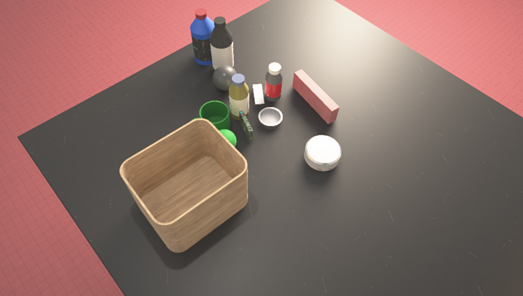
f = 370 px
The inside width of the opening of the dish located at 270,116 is 0.05 m.
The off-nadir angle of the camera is 34°.
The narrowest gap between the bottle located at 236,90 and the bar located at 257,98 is 0.02 m.
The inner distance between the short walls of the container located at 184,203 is 0.20 m.
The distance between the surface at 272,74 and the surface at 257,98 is 0.09 m.
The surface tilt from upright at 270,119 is 90°.
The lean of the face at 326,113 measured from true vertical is 0°.
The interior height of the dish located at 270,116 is 0.01 m.
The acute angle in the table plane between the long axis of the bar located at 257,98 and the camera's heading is 8°.
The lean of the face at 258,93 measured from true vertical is 90°.
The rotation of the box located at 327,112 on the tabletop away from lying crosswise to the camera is 56°.
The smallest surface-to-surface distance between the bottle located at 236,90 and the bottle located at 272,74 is 0.06 m.
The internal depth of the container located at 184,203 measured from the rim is 0.14 m.
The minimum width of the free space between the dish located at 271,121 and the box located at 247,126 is 0.04 m.
